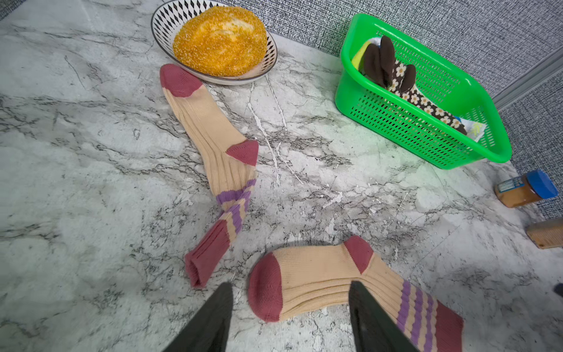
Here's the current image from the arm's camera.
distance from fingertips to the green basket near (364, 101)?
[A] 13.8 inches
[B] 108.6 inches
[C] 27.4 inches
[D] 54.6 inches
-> A
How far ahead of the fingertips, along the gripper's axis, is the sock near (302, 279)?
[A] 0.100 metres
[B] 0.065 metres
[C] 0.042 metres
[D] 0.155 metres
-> A
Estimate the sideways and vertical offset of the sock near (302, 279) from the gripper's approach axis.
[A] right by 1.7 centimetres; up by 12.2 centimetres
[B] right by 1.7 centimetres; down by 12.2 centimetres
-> B
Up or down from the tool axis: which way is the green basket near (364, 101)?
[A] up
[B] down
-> A
